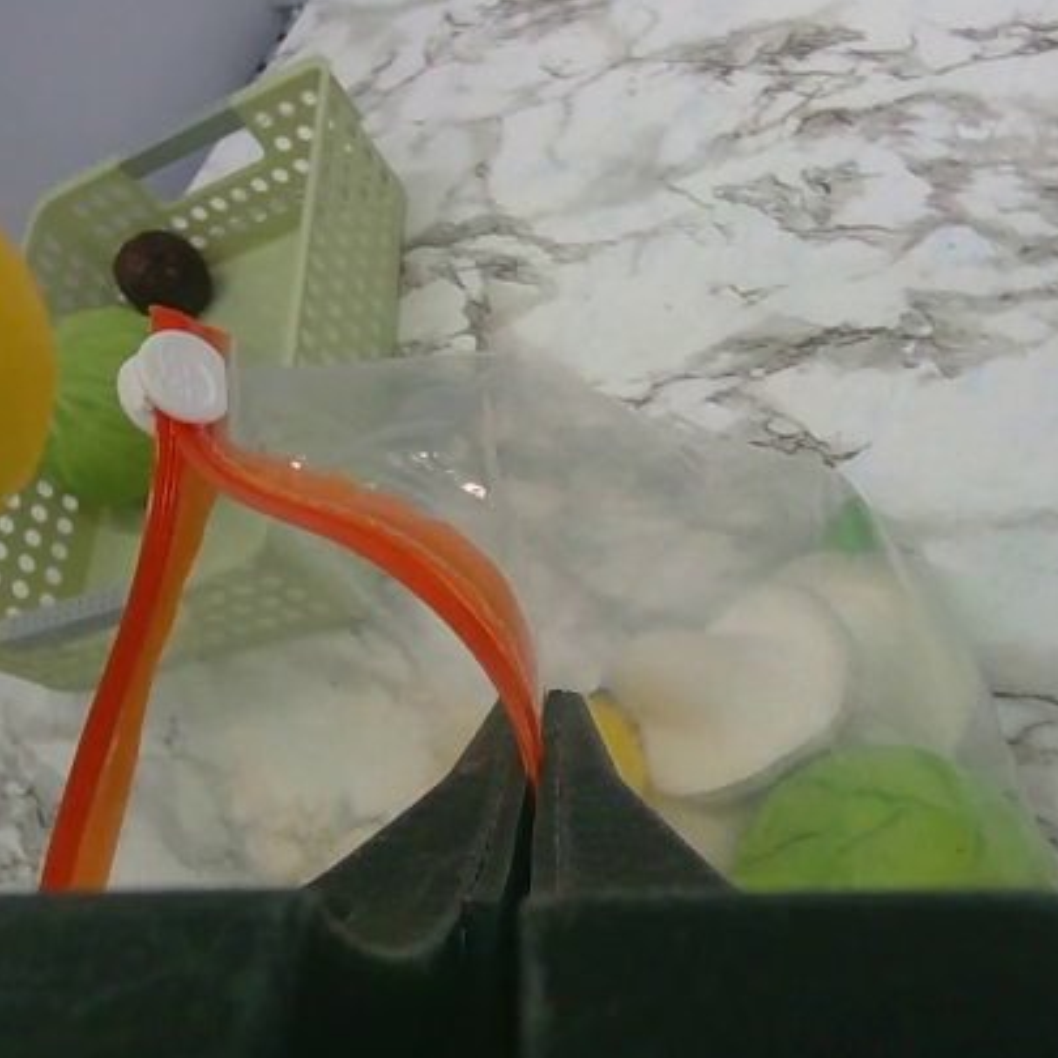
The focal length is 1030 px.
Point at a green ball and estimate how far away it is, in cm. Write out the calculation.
Pixel: (95, 461)
Edges: (93, 505), (112, 307)
Size in the image = sqrt((112 - 93)^2 + (505 - 307)^2) = 199 px
True size ≈ 9.8 cm
Distance from the camera = focal length * true size / size in the image = 1030 * 9.8 / 199 = 50.7 cm
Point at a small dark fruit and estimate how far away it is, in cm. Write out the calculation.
Pixel: (158, 265)
Edges: (113, 269), (209, 274)
Size in the image = sqrt((209 - 113)^2 + (274 - 269)^2) = 96 px
True size ≈ 5.2 cm
Distance from the camera = focal length * true size / size in the image = 1030 * 5.2 / 96 = 55.8 cm
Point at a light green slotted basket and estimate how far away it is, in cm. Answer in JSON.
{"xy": [71, 570], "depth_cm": 53.6}
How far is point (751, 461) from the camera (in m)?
0.40
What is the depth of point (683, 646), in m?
0.29
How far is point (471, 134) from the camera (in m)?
0.57
